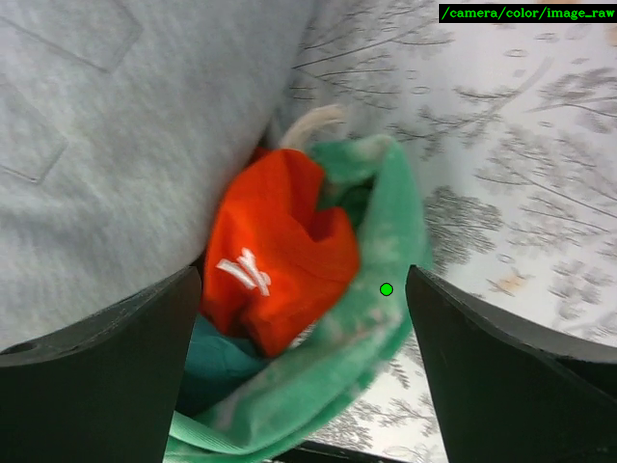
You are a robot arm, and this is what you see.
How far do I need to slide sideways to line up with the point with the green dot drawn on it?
right by 4.3 cm
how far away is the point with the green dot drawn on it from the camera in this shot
roughly 19.6 cm
